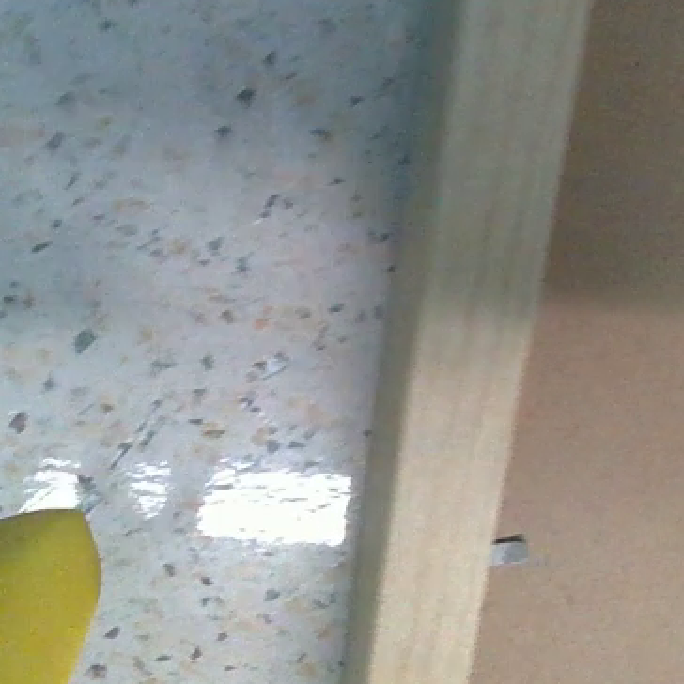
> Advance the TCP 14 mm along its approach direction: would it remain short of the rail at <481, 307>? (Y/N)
Y
